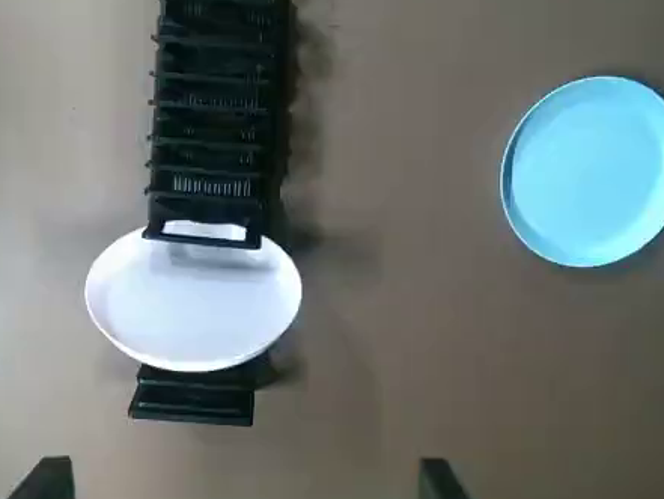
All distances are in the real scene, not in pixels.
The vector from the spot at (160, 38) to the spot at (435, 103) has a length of 10.5 inches.
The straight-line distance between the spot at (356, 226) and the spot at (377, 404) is 7.8 inches.
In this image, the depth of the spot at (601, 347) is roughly 25.7 inches.
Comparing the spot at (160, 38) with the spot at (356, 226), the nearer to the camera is the spot at (160, 38).
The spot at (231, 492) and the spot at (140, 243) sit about 12.2 inches from each other.
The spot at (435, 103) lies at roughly 22.8 inches from the camera.
